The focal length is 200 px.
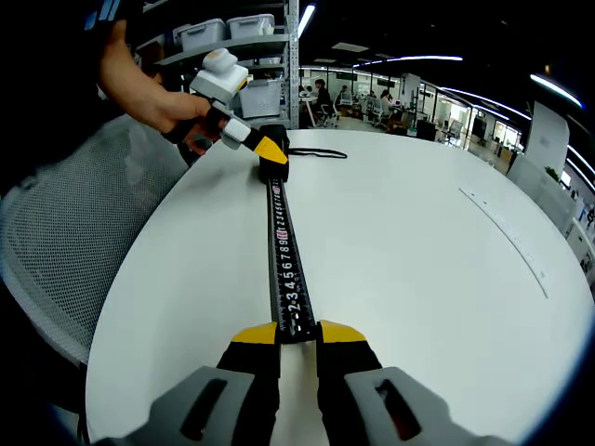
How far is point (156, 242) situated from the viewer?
19.5 centimetres

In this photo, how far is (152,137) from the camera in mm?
281

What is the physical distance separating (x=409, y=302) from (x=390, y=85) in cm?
712.0

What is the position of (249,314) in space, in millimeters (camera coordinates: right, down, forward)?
(-40, 65, 137)

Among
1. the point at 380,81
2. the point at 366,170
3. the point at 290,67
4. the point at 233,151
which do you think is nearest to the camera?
the point at 366,170

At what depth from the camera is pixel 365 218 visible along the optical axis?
228mm

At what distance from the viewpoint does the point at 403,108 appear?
13.296 ft

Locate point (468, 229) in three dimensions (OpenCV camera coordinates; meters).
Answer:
(0.243, 0.000, 0.210)

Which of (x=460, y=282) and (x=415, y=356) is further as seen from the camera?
(x=460, y=282)

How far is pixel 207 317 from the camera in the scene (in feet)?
0.432

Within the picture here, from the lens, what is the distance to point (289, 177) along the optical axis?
0.313 meters

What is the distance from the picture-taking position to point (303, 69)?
181.61 inches

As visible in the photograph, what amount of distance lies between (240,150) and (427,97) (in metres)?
6.776

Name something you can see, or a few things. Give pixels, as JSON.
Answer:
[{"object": "grey mesh chair", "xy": [65, 242]}]

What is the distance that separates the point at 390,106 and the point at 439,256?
18.556 ft

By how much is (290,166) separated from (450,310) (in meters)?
0.331

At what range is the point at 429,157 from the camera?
0.459m

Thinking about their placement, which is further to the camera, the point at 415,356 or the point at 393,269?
the point at 393,269
